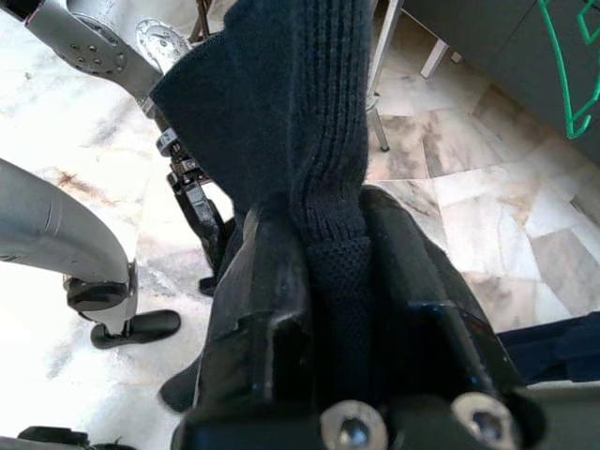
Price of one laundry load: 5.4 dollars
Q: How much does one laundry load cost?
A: One laundry load costs 5.4 dollars.
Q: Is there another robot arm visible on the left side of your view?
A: Yes, there is.
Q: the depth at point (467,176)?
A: 124.6 cm
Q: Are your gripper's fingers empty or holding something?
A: Holding dark knit fabric.
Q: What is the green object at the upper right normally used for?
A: It looks like a clothes hanger, which is normally used for hanging up clothes.
